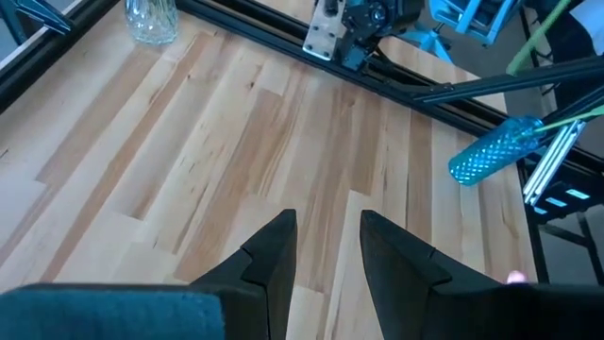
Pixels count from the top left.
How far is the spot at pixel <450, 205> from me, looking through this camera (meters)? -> Roughly 0.469 m.
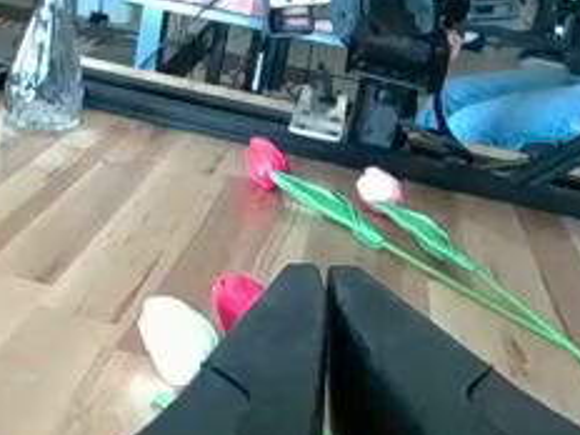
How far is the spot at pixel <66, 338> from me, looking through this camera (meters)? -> Roughly 0.419 m.
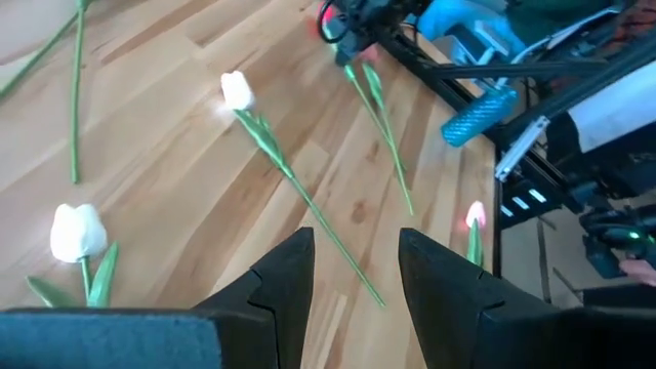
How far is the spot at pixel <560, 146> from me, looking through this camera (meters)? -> Roughly 2.796 m.
